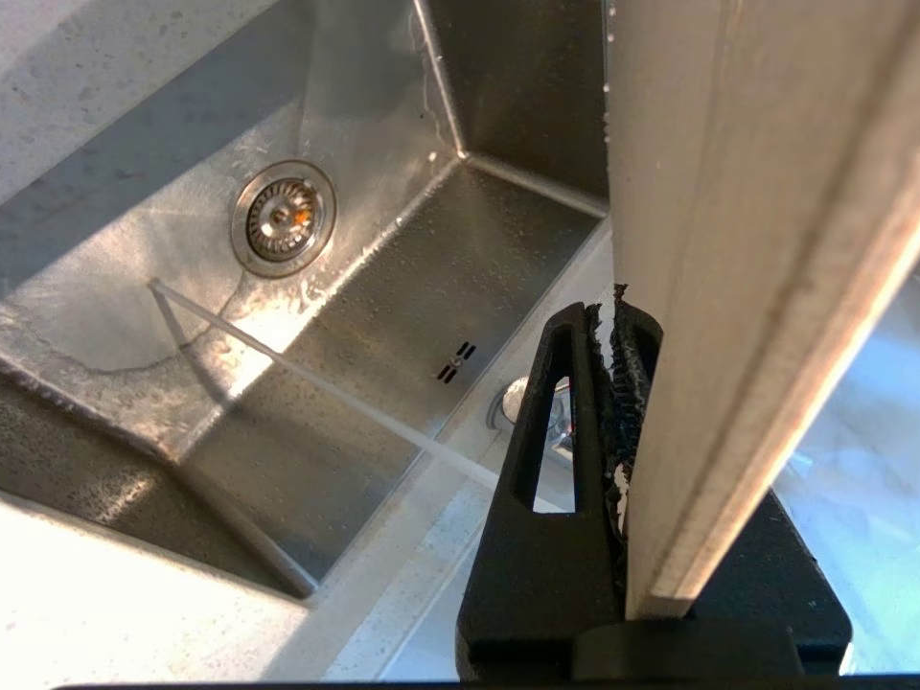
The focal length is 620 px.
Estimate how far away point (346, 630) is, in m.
0.562
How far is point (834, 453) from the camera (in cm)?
64.9
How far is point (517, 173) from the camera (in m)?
0.735
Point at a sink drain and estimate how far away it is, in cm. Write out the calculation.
Location: (286, 202)
Edges: (283, 162), (283, 275)
Apparent span = 275 - 162 = 113 px
Actual span ~ 11.1 cm
Depth = focal length * actual span / apparent span = 620 * 11.1 / 113 = 60.9 cm
